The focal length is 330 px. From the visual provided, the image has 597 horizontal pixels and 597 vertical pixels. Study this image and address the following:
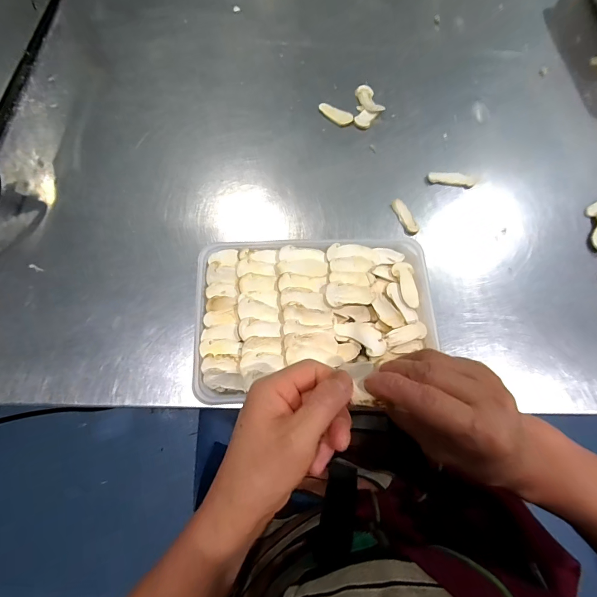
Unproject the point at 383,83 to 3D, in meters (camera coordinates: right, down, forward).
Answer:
(0.118, -0.296, 0.453)

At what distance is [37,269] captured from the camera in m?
0.355

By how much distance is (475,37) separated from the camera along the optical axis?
19.47 inches

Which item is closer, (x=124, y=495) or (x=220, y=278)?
(x=220, y=278)

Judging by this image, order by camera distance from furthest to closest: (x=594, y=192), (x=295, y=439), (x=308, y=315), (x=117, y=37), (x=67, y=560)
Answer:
(x=67, y=560)
(x=117, y=37)
(x=594, y=192)
(x=308, y=315)
(x=295, y=439)

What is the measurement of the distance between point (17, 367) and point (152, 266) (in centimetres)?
16.0

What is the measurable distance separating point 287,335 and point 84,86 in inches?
17.08

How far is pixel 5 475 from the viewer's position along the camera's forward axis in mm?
946

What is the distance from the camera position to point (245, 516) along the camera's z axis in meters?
0.192

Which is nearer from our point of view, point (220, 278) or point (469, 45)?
point (220, 278)

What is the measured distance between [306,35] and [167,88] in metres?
0.222

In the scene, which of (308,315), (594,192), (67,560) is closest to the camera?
(308,315)

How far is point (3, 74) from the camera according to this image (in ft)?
1.358

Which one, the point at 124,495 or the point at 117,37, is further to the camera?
the point at 124,495

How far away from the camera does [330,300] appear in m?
0.320

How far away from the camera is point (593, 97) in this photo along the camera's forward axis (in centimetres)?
47.0

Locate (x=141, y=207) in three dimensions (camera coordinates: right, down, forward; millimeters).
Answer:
(-181, -105, 380)

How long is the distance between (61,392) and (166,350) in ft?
0.339

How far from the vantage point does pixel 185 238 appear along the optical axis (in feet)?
1.221

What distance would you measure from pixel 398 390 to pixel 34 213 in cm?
43.6

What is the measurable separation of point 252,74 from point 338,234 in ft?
0.878

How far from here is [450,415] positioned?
0.630ft

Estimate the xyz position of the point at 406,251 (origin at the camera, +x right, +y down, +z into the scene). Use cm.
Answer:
(11.5, -5.0, 35.0)
